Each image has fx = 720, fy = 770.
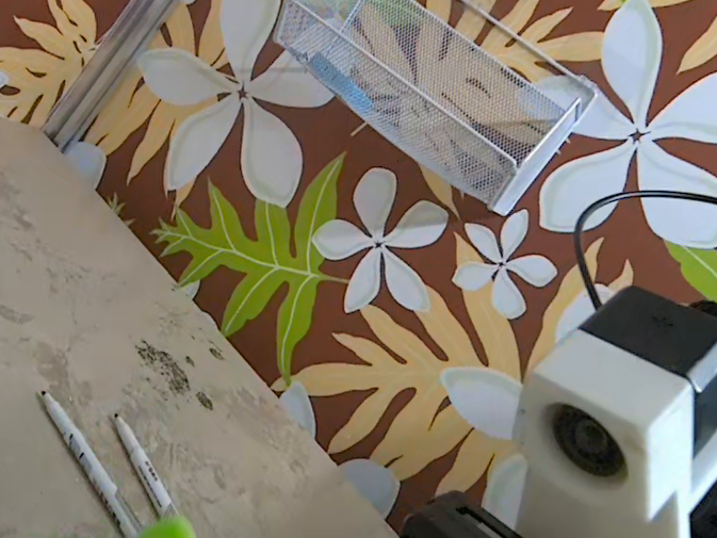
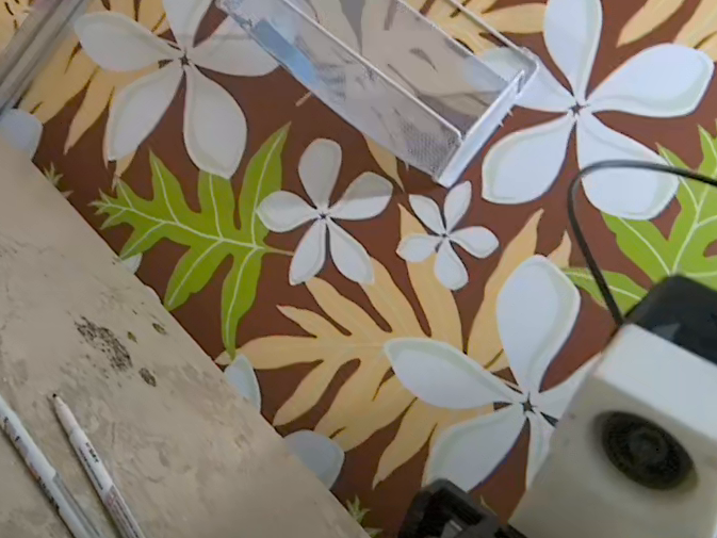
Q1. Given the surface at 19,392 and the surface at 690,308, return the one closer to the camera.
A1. The surface at 690,308

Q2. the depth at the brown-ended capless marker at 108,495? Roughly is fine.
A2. 42 cm

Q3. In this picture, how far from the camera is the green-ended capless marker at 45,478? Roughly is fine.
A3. 38 cm

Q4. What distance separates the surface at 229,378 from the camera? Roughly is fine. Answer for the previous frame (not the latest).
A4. 67 cm

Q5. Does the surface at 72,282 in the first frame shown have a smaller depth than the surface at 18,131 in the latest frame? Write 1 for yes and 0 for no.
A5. 1

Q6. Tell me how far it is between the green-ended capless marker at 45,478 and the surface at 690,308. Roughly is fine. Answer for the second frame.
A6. 34 cm

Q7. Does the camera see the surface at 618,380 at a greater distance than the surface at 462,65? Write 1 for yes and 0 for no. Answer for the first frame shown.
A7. 0

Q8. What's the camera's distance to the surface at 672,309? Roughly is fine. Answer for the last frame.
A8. 17 cm

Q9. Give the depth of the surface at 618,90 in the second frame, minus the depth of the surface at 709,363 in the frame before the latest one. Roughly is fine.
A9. 54 cm

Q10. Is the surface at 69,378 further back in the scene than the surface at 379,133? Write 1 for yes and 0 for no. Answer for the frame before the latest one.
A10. 0

